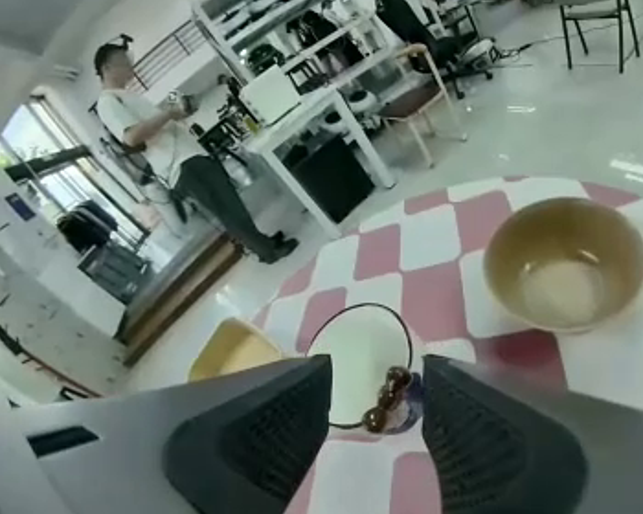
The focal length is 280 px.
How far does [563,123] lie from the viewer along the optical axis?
111.1 cm

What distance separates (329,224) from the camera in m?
1.763

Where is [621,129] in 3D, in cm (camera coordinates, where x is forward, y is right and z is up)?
(81.3, 152.9, 61.5)

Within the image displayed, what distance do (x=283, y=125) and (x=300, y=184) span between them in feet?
1.493

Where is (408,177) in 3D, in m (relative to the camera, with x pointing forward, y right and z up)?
(1.750, 0.584, 0.537)

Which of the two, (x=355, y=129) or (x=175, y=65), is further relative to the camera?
(x=175, y=65)

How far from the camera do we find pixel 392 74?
2.870 m

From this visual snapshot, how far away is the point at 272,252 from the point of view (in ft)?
6.794

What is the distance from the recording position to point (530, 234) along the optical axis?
0.204 m

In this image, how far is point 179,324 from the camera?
2595mm

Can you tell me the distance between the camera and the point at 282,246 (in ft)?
6.977

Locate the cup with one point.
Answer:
(348, 357)

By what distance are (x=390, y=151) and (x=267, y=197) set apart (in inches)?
64.32

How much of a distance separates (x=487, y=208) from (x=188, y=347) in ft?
8.053

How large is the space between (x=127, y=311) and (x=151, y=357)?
1029 mm

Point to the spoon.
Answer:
(390, 399)

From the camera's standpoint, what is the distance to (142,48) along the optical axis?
5.311 metres

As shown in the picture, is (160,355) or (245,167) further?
(245,167)
